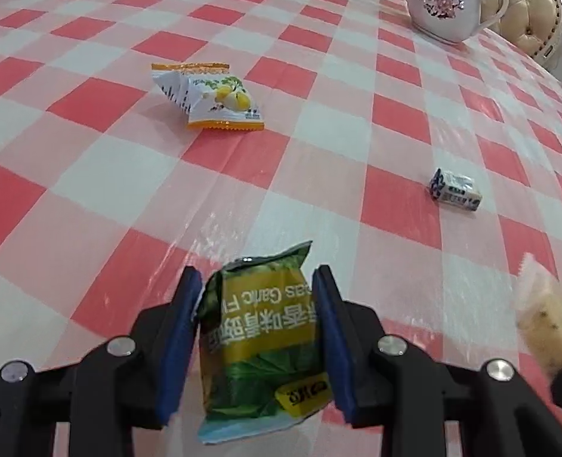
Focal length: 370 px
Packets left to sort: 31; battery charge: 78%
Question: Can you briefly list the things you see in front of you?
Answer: Snack packets, small wrapped item, floral white vessel, tablecloth

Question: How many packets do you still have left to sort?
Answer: 31 packets

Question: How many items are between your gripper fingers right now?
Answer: There is one item between my gripper fingers.

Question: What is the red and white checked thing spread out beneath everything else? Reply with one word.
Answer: Tablecloth

Question: Please identify which of the point at (454, 194) and pixel (536, 169) is nearest the camera.
Answer: the point at (454, 194)

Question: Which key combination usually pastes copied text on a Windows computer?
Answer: Ctrl + V

Question: How far into the scene is the tablecloth at (21, 151), counting from the camera? Roughly is fine. Don't use digits.
Answer: eighteen centimetres

Question: From the camera, how far is the green packet at (260, 337)? Roughly is fine. Don't use digits.
Answer: ten centimetres

